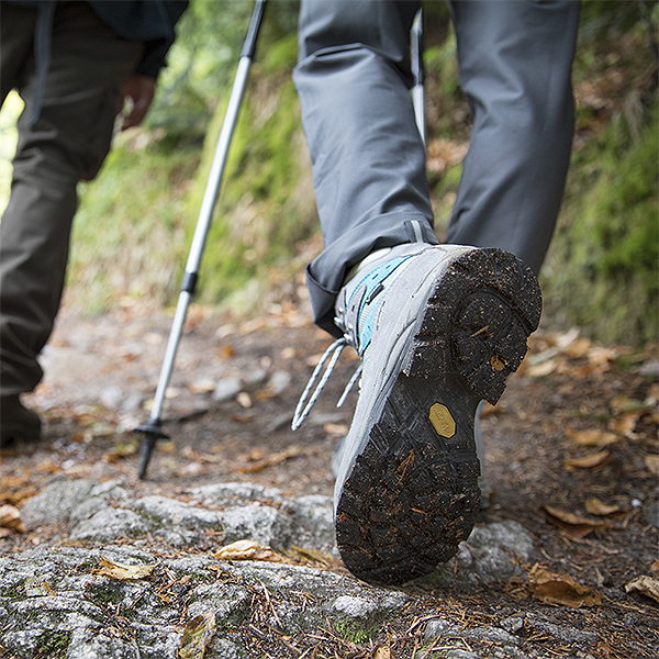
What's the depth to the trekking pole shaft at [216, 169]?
roughly 1213 mm
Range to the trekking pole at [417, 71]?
roughly 1201 mm
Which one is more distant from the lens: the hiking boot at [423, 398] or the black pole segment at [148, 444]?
the black pole segment
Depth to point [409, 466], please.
roughly 774 mm
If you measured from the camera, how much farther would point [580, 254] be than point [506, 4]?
roughly 630 mm
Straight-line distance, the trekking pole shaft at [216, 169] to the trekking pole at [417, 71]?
roughly 298 mm
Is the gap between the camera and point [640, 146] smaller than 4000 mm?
yes
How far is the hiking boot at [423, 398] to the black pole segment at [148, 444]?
roughly 461 mm
